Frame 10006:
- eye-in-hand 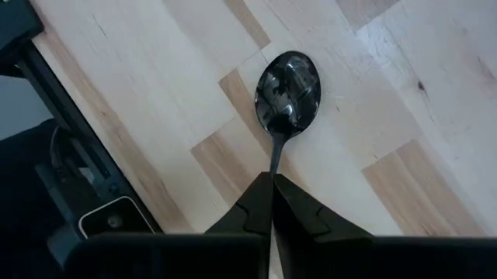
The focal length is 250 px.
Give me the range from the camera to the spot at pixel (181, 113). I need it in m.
Roughly 0.172 m.
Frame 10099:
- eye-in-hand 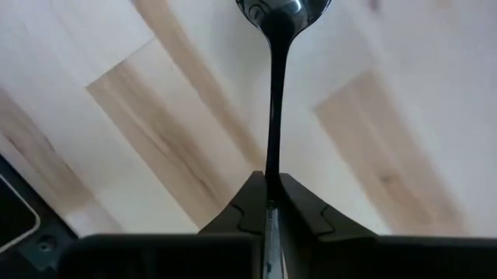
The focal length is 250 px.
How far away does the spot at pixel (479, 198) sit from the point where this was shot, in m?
Looks like 0.146 m.
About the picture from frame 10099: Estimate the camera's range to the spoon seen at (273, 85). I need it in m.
It's about 0.091 m away.
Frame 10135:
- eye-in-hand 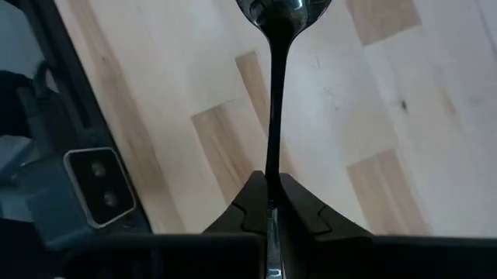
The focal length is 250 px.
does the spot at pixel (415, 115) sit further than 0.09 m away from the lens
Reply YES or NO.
YES
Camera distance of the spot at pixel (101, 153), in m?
Looks like 0.148 m.
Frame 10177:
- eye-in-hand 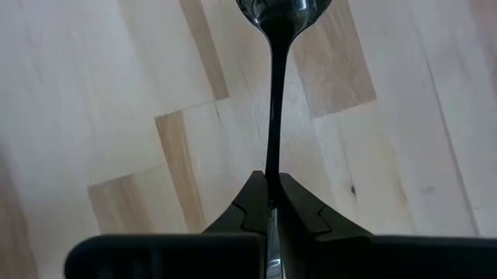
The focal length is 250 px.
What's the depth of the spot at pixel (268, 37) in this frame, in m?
The camera is 0.088 m from the spot at pixel (268, 37).
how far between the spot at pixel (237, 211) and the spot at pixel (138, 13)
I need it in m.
0.124 m or so.
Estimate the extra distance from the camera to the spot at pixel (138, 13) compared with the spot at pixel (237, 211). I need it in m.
0.065 m behind.
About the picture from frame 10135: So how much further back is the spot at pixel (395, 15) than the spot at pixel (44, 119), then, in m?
Estimated 0.043 m.
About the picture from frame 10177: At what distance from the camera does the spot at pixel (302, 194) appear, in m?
Approximately 0.083 m.
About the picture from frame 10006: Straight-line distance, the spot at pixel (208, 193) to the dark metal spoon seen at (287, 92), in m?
My estimate is 0.088 m.
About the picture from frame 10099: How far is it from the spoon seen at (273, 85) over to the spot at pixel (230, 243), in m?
About 0.068 m, straight-line.
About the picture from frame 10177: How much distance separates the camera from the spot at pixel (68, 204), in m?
Approximately 0.126 m.
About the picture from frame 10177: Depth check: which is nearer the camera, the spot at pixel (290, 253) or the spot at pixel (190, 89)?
The spot at pixel (290, 253) is nearer the lens.
